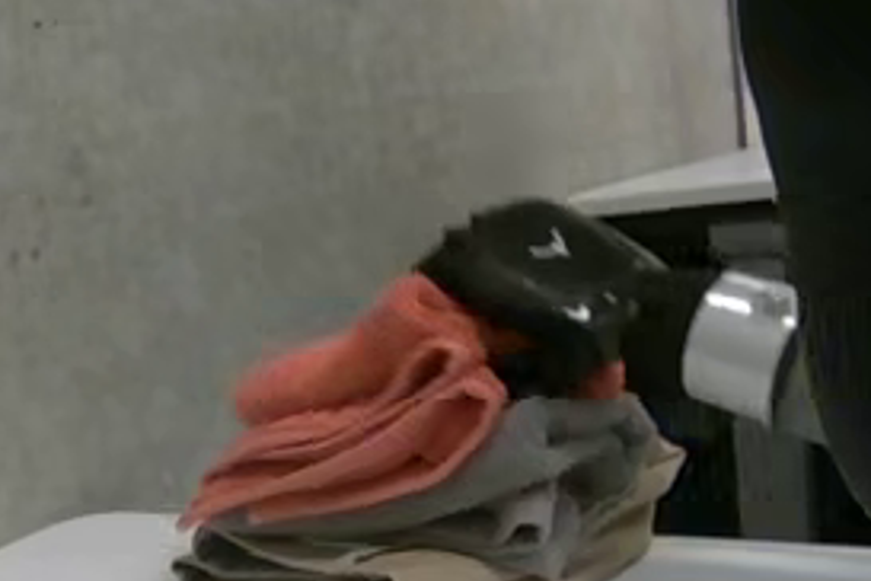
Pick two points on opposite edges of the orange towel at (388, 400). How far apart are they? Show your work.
True size ≈ 20.7 cm
Edge pixels: (187, 523), (500, 332)
Apparent size = sqrt((500 - 187)^2 + (523 - 332)^2) = 367 px
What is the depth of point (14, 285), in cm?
95.6
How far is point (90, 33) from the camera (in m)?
1.029
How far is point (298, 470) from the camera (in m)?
0.650
